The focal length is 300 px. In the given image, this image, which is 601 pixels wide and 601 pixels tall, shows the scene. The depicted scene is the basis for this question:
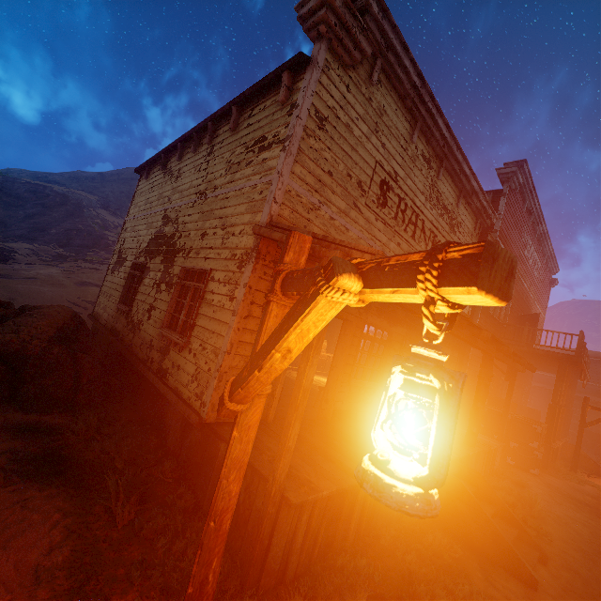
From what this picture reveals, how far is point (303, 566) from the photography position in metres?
3.47

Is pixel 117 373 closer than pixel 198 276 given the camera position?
No

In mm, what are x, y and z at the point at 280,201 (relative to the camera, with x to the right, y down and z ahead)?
(-331, -1623, 4922)

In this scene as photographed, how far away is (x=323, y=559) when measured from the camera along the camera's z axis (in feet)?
12.2

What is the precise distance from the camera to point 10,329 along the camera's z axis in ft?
18.5

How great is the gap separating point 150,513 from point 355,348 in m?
4.71

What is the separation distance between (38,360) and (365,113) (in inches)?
309

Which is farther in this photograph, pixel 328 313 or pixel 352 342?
pixel 352 342

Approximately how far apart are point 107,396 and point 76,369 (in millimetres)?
1166

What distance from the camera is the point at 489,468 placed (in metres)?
9.06

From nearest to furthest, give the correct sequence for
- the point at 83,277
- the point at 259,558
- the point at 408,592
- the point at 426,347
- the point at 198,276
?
1. the point at 426,347
2. the point at 259,558
3. the point at 408,592
4. the point at 198,276
5. the point at 83,277

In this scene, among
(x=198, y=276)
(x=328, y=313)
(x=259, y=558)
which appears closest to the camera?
(x=328, y=313)

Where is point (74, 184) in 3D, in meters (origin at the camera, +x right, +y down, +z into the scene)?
(-32.18, -16.52, 42.81)

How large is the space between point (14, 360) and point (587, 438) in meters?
29.6

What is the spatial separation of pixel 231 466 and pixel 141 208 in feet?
36.9

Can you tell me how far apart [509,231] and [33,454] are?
18.1m

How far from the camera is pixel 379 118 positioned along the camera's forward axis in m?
6.49

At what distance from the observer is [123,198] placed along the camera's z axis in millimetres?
43406

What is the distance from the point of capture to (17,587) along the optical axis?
2529mm

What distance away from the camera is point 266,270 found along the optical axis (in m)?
4.94

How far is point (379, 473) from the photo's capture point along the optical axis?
2.64 ft

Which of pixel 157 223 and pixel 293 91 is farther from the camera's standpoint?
pixel 157 223

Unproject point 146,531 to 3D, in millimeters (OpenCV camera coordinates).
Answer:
(-1740, 2624, 3406)
